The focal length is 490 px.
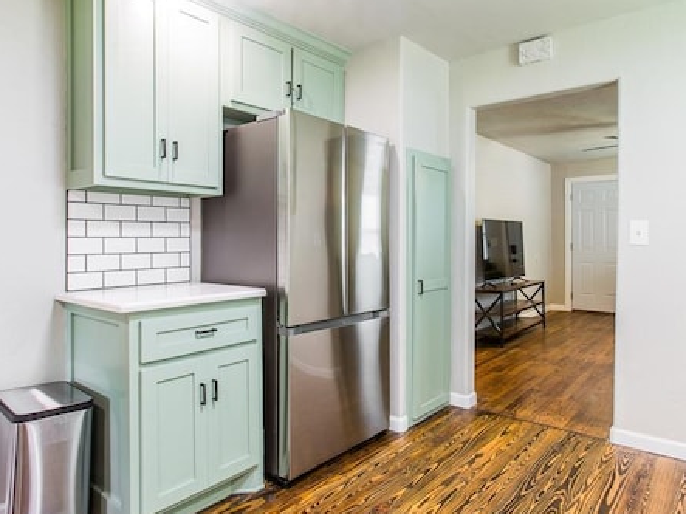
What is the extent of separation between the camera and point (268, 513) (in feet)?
6.61

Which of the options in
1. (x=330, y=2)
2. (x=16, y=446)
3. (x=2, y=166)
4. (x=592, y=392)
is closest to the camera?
(x=16, y=446)

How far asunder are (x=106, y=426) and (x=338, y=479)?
105cm

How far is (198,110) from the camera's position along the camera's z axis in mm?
2288

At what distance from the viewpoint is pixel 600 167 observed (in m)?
7.22

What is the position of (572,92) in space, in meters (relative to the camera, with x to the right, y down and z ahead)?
(1.34, -0.96, 2.84)

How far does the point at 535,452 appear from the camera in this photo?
2520 mm

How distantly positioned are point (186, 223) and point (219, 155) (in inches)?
17.4

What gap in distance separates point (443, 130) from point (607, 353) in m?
2.95

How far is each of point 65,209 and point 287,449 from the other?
1425 millimetres

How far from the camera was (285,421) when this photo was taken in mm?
2254

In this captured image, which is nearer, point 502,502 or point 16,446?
point 16,446

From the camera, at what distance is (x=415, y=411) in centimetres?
295

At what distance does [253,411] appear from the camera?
2.16 meters

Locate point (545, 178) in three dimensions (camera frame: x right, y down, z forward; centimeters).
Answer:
(317, -122, 756)

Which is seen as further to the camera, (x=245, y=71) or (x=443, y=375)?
(x=443, y=375)

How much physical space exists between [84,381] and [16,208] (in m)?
0.74

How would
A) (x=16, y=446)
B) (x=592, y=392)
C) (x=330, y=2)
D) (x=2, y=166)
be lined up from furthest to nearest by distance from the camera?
(x=592, y=392) → (x=330, y=2) → (x=2, y=166) → (x=16, y=446)

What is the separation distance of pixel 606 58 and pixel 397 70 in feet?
3.75

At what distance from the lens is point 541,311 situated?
6.53 m

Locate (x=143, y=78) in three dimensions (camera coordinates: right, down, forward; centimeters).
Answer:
(-82, -74, 208)

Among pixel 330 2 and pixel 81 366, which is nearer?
pixel 81 366

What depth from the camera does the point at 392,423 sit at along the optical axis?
2.89 m
